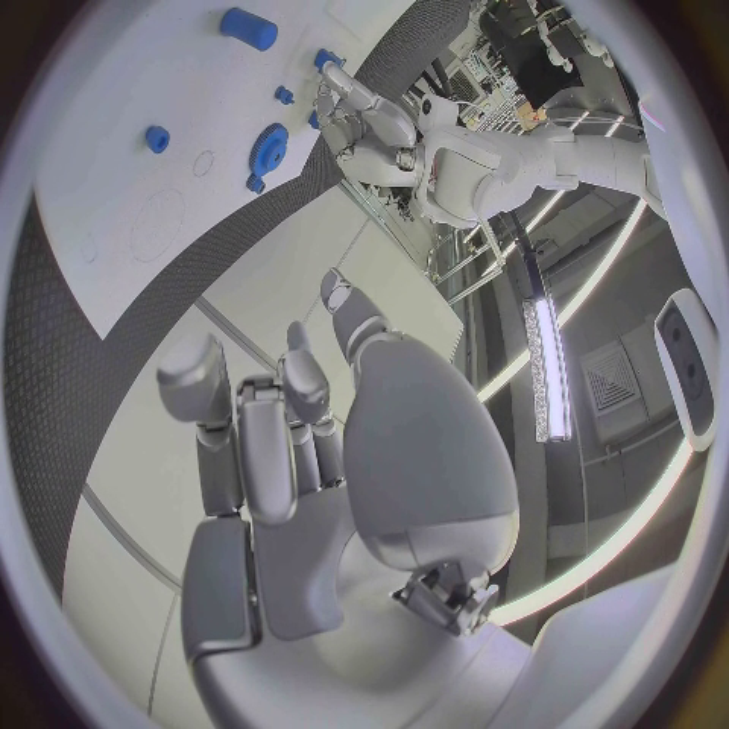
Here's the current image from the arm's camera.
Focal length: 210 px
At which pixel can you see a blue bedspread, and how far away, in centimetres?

I don't see any blue bedspread in this image.

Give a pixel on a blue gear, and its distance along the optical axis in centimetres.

(x=266, y=149), 19.3 centimetres

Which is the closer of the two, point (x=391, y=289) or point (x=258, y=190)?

Going with point (x=258, y=190).

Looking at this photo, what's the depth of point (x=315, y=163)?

That's 38.9 centimetres.

